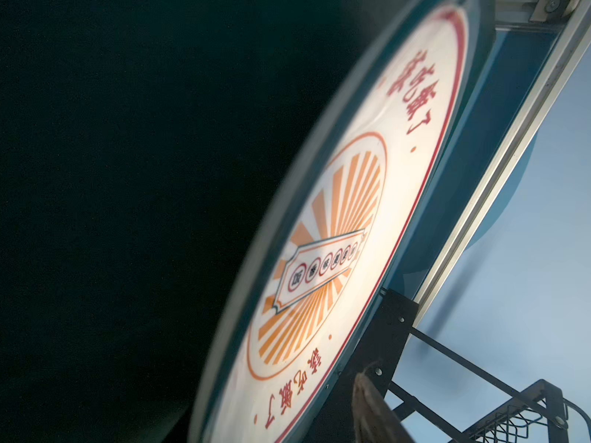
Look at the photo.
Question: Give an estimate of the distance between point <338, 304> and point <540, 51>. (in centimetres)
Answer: 41.3 centimetres

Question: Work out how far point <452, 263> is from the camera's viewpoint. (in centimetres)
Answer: 44.5 centimetres

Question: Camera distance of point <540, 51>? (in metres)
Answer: 0.341 metres

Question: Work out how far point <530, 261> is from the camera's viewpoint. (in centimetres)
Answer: 41.5 centimetres

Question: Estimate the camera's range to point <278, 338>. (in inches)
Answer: 3.6 inches

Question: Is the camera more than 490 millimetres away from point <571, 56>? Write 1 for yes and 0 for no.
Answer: 0

